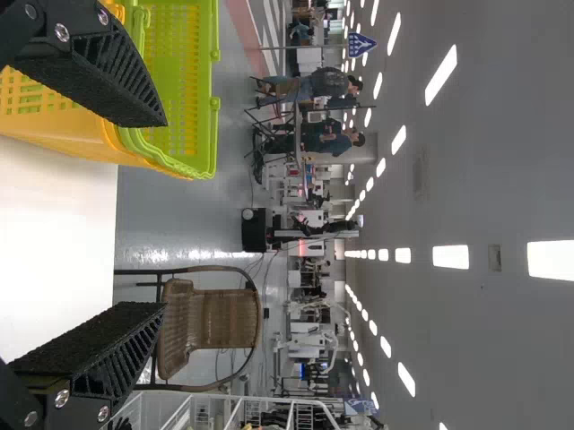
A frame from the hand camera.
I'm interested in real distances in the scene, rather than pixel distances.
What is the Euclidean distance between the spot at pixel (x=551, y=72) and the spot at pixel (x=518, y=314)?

1.95 m

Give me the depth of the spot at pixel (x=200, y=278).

3.08 m

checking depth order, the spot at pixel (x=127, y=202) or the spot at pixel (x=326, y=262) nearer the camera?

the spot at pixel (x=127, y=202)

